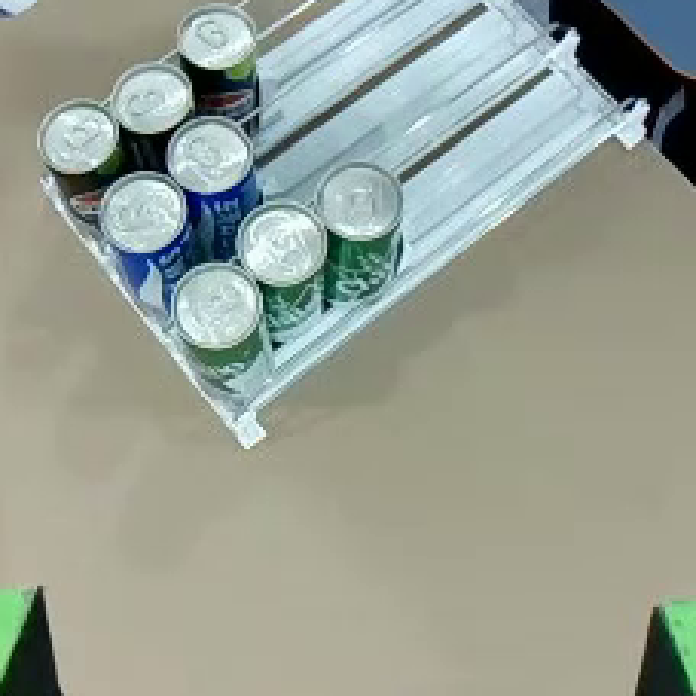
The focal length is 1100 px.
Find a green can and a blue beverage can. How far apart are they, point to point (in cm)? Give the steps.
Green can: pixel (218, 303), depth ≈ 61.7 cm
Blue beverage can: pixel (141, 212), depth ≈ 63.3 cm
Offset across the image ≈ 7.1 cm
Depth offset = 63.3 - 61.7 = 1.6 cm
Total distance = sqrt(offset across the image^2 + depth offset^2) = sqrt(7.1^2 + 1.6^2) = 7.3 cm
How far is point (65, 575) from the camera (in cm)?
70.9
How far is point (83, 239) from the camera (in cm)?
77.3
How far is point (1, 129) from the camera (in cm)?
81.0
